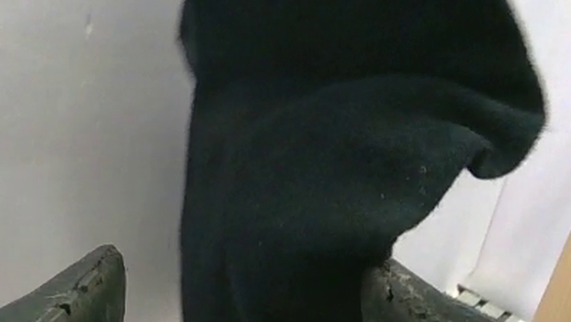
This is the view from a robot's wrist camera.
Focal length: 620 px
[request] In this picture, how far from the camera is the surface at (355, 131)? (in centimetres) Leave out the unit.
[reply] 14.1
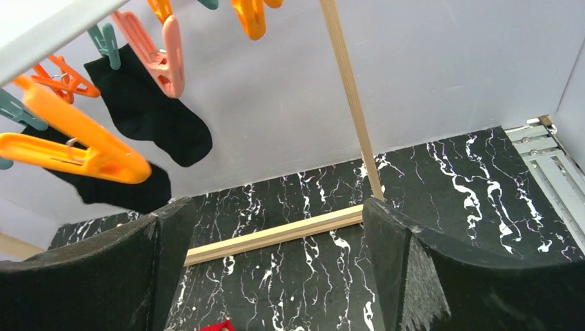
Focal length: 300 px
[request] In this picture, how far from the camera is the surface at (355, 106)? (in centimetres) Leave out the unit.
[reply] 31.4
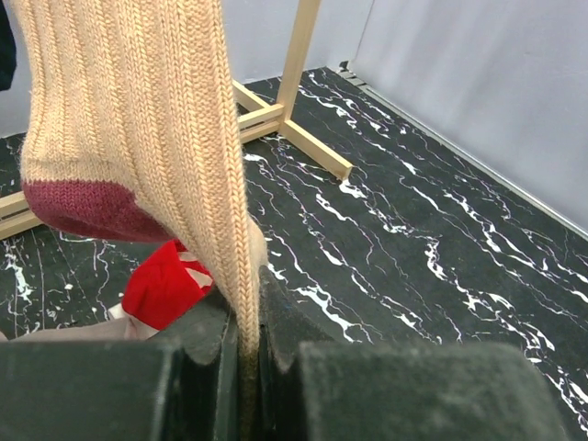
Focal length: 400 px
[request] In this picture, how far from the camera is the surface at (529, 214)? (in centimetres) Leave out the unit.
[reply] 60.1
